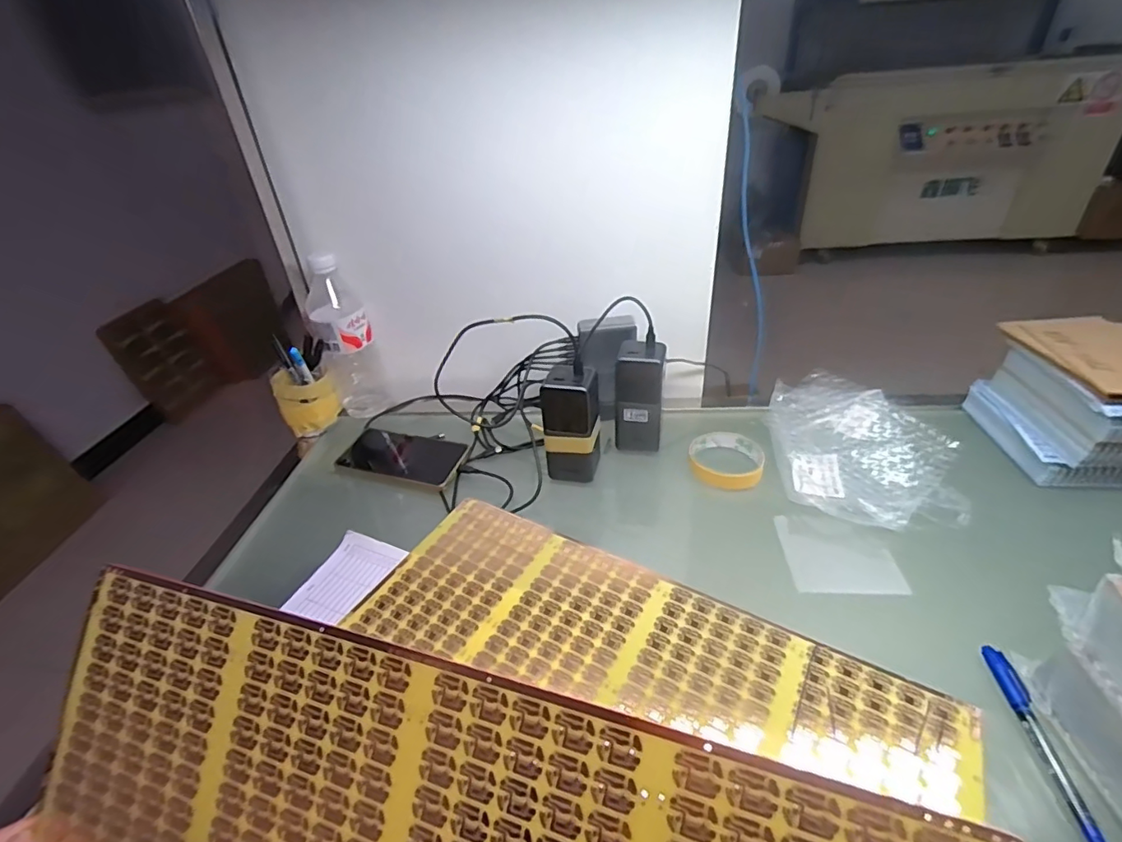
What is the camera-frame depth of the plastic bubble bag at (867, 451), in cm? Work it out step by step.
Edges: (770, 436), (969, 504)
Actual span parallel to the image plane ≈ 23.1 cm
Span in the image = √((969 − 770)² + (504 − 436)²) = 210 px
Focal length ≈ 530 px
Depth = focal length × actual span ÷ span in the image = 530 × 23.1 ÷ 210 = 58.3 cm
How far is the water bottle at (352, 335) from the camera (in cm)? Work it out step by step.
Edges: (314, 255), (375, 415)
Actual span parallel to the image plane ≈ 23.0 cm
Span in the image = √((375 − 314)² + (415 − 255)²) = 171 px
Depth = focal length × actual span ÷ span in the image = 530 × 23.0 ÷ 171 = 71.3 cm
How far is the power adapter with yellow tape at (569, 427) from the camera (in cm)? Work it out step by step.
Edges: (576, 356), (582, 483)
Actual span parallel to the image plane ≈ 14.0 cm
Span in the image = √((582 − 576)² + (483 − 356)²) = 127 px
Depth = focal length × actual span ÷ span in the image = 530 × 14.0 ÷ 127 = 58.4 cm
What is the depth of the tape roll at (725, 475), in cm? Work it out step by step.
Edges: (688, 461), (765, 461)
Actual span parallel to the image plane ≈ 9.0 cm
Span in the image = 765 − 688 = 77 px
Depth = focal length × actual span ÷ span in the image = 530 × 9.0 ÷ 77 = 61.9 cm
